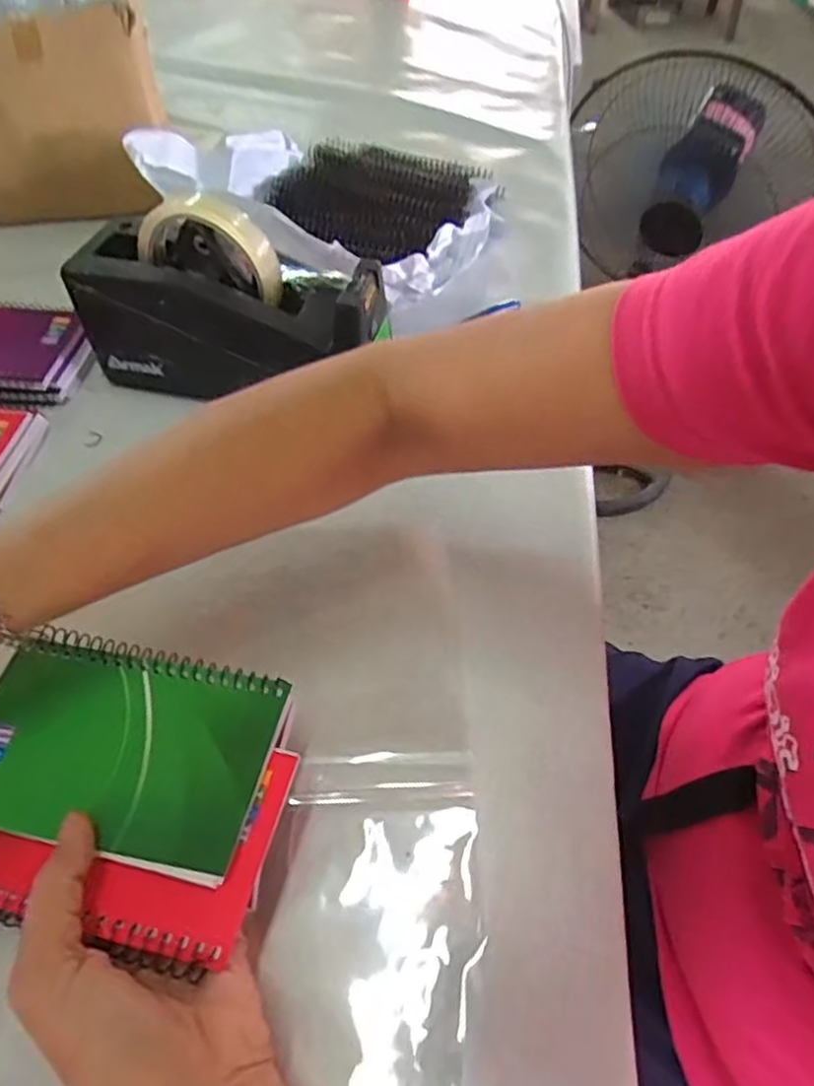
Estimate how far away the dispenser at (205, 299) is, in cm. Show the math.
Endpoints: (99, 363), (379, 262)
True size: about 19.9 cm
Size in the image = sqrt((379 - 99)^2 + (363 - 262)^2) = 298 px
Focal length: about 680 px
Depth = focal length * true size / size in the image = 680 * 19.9 / 298 = 45.4 cm
